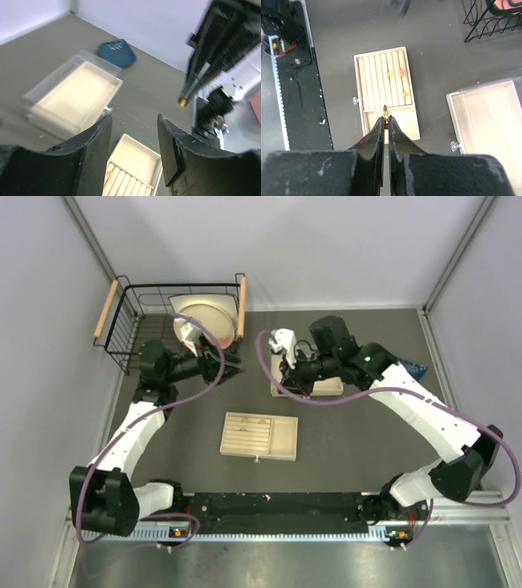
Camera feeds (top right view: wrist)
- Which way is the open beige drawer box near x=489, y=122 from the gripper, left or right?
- The lateral correction needed for the open beige drawer box near x=489, y=122 is to the right.
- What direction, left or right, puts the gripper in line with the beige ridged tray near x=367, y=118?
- The lateral correction needed for the beige ridged tray near x=367, y=118 is to the left.
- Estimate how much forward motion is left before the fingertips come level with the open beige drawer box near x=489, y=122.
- Ignoring sideways offset, the open beige drawer box near x=489, y=122 is ahead of the fingertips along the tool axis by 102mm.
